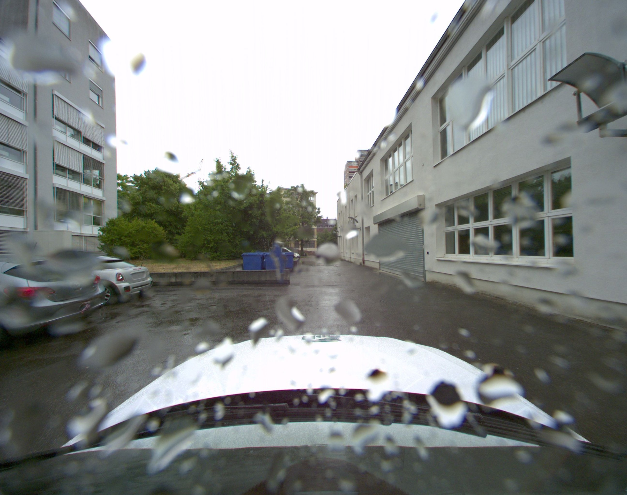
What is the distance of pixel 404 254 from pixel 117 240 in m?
18.6

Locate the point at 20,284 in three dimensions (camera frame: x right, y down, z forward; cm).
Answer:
(-484, 62, 382)

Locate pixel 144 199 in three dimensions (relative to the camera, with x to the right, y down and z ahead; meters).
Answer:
(-21.52, -5.77, 29.12)

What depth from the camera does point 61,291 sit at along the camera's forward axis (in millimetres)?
4228

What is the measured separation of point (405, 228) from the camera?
12.0 m

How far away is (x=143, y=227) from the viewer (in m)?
17.3

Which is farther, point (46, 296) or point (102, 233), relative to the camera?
point (102, 233)

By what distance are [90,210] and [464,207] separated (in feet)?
84.1

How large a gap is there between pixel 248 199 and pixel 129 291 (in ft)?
37.5

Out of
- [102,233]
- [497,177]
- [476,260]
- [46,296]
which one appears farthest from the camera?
[102,233]

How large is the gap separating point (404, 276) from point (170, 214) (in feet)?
99.7

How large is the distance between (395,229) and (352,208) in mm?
12882

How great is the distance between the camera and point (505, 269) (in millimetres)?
6071

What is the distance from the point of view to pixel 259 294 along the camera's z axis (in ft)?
26.1

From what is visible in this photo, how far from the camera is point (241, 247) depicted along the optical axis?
17.8 metres

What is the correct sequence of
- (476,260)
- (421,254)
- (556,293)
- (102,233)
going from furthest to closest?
(102,233)
(421,254)
(476,260)
(556,293)

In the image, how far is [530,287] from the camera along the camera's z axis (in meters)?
5.46

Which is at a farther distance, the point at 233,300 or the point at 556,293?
the point at 233,300

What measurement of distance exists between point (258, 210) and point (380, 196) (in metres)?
9.33

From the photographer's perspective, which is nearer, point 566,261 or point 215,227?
point 566,261

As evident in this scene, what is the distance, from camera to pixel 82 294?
4.58 meters

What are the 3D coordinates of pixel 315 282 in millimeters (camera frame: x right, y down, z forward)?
(-119, 1589, 10484)

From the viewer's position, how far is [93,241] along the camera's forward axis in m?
18.6
